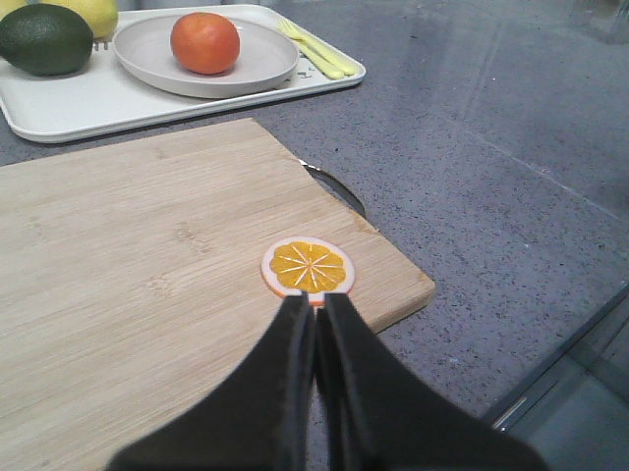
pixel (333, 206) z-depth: 36 centimeters
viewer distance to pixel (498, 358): 29 centimeters
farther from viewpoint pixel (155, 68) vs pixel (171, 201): pixel (155, 68)
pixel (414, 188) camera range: 42 centimeters
